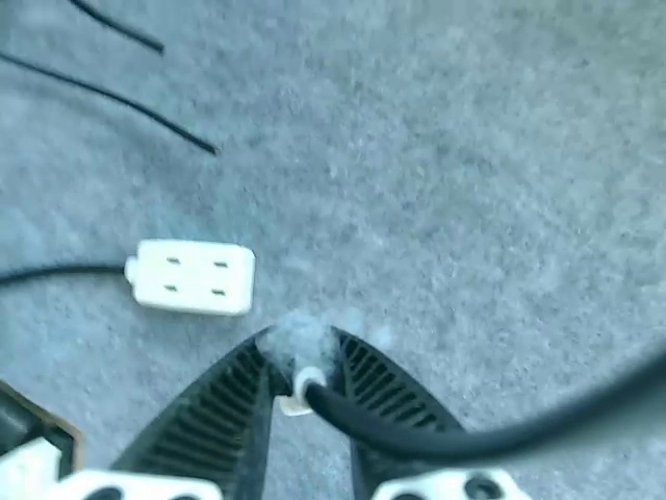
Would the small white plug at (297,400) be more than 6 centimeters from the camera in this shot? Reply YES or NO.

YES.

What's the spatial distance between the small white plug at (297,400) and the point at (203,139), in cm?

15.2

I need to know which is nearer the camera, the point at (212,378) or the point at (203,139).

point at (212,378)

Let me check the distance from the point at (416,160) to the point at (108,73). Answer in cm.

15.4

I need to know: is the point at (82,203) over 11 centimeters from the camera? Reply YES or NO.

YES.

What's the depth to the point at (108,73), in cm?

22.7

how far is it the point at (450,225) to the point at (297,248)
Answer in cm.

7.2

